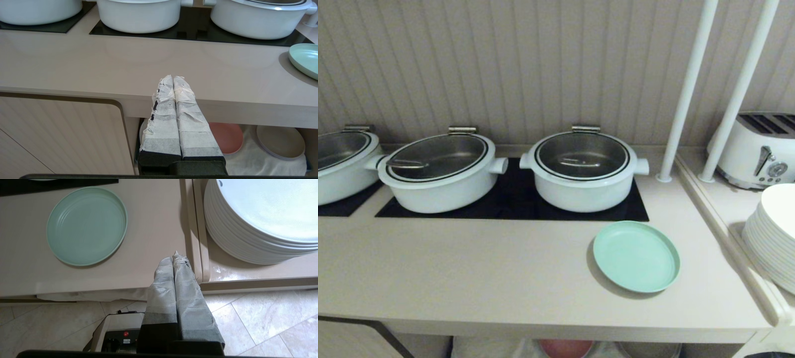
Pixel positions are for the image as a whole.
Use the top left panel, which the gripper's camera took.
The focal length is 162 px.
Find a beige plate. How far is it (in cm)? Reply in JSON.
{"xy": [280, 142], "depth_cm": 75.8}
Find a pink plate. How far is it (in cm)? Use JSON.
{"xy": [227, 137], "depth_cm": 75.7}
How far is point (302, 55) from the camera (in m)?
0.513
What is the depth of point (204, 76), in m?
0.424
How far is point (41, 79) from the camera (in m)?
0.382
